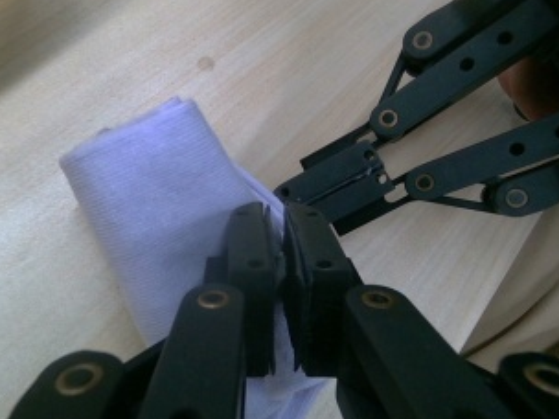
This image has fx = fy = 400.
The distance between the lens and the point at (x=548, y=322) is 9.1 inches.
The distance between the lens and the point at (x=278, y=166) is 6.0 inches.
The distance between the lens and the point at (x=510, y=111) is 8.3 inches.
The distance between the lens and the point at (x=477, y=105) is 8.0 inches.
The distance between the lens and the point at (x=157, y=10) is 5.6 inches.
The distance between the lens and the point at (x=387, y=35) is 7.4 inches.
